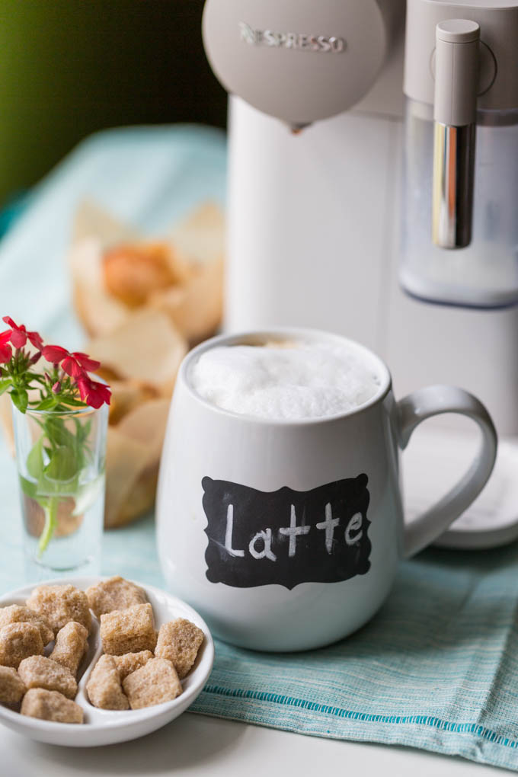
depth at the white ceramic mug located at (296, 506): 55.1 centimeters
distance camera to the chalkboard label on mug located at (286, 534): 55.4 centimeters
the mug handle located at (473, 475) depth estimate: 60.0 centimeters
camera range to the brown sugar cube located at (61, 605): 55.5 centimeters
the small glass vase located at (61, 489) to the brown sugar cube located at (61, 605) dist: 5.9 centimeters
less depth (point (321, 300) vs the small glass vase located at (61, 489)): the small glass vase located at (61, 489)
